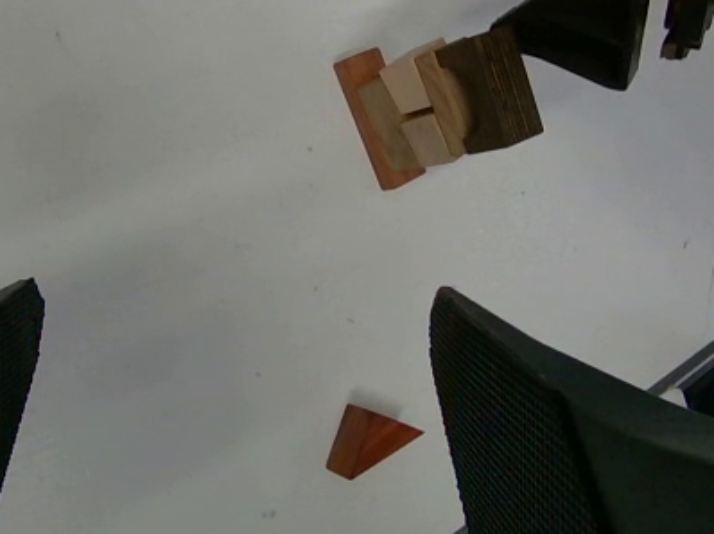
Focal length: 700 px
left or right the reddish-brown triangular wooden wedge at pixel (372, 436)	right
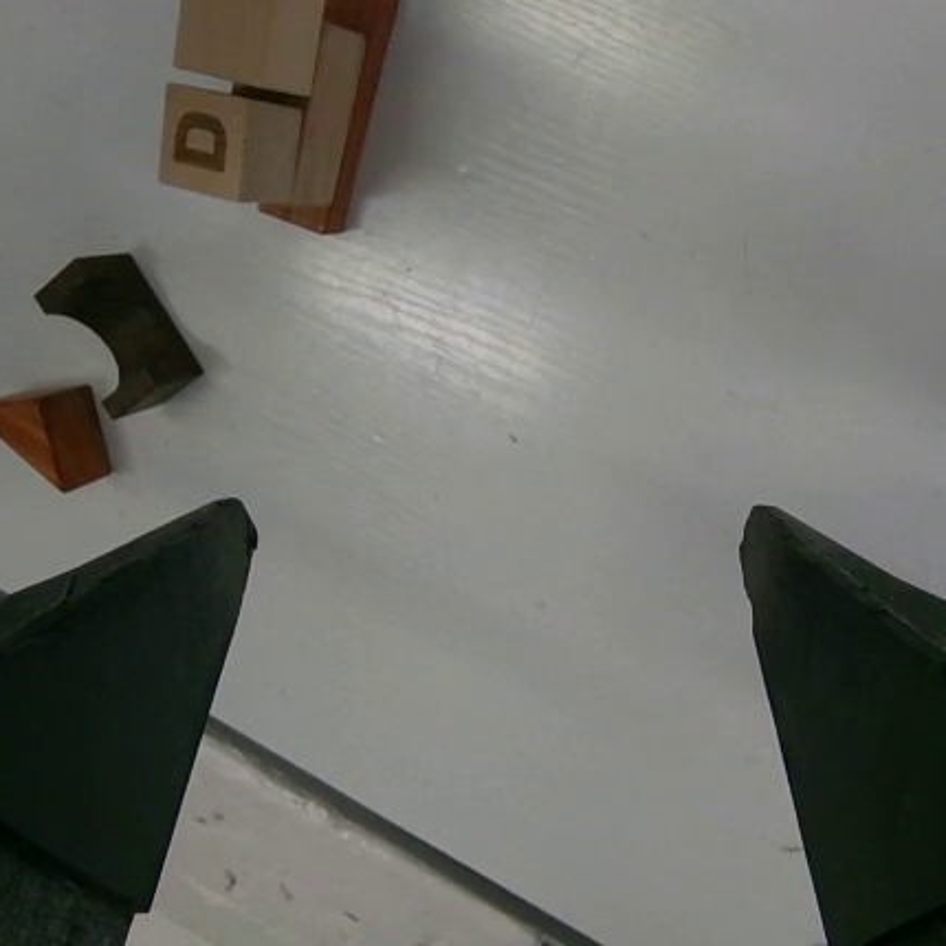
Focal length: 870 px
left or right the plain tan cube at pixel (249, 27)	left
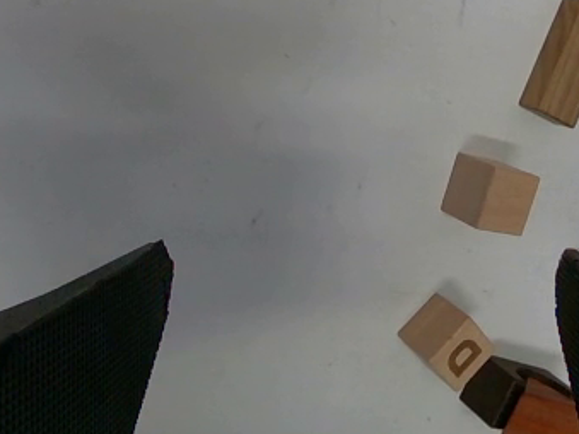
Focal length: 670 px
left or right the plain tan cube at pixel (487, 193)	right
